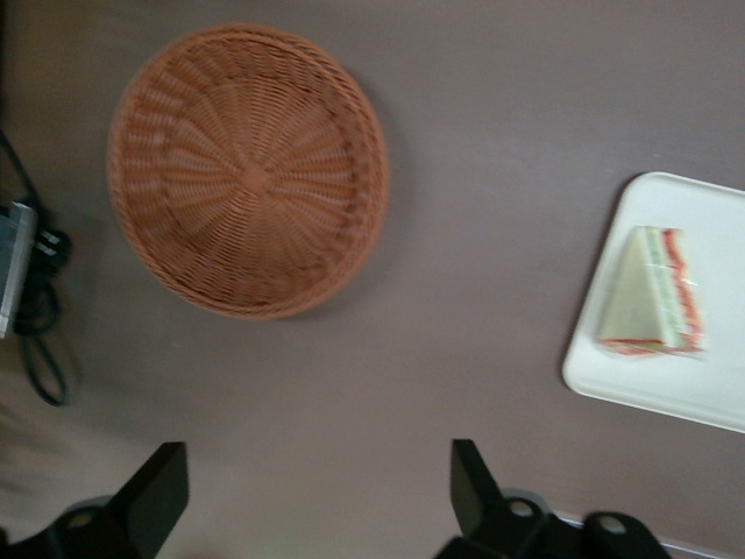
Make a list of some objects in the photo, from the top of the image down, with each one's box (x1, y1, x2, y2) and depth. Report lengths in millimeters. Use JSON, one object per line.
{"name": "brown wicker basket", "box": [108, 24, 388, 319], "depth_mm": 503}
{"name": "white tray", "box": [563, 172, 745, 432], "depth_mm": 533}

